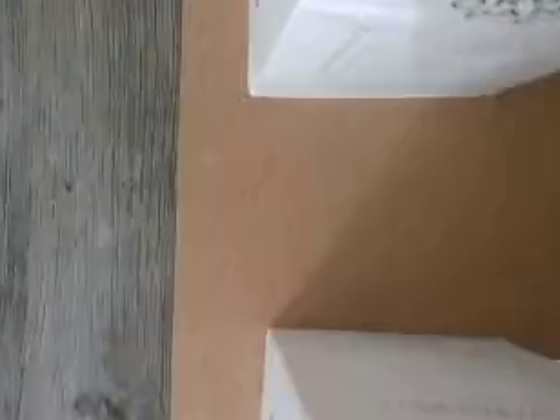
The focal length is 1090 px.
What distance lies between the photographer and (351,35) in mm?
178

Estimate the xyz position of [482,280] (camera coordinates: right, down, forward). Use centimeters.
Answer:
(5.5, 1.9, 30.4)

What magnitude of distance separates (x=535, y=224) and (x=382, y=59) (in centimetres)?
11.4

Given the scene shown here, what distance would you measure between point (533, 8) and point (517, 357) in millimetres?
126

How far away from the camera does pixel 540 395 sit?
7.54 inches

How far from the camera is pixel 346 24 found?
0.551 ft

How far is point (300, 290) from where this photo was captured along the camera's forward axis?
303mm

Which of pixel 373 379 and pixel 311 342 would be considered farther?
pixel 311 342

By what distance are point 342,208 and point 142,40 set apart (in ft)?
0.357

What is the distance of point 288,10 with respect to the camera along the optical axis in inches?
6.81

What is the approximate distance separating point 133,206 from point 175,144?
25 millimetres

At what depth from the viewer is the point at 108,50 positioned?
1.211ft

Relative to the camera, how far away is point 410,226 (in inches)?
11.95

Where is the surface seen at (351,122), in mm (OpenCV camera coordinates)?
(20, -24, 303)

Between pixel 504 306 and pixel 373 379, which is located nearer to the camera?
pixel 373 379

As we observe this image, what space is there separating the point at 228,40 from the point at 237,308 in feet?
0.241

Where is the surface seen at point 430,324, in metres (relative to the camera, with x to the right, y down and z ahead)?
(0.041, 0.032, 0.304)

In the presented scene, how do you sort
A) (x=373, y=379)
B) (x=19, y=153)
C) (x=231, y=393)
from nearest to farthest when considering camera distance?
1. (x=373, y=379)
2. (x=231, y=393)
3. (x=19, y=153)

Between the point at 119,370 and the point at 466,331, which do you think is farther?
the point at 119,370

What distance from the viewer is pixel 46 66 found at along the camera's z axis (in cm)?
36.7

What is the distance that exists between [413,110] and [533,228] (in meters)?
0.046

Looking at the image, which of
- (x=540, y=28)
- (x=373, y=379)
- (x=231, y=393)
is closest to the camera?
(x=540, y=28)

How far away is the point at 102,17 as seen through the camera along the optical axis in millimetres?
369
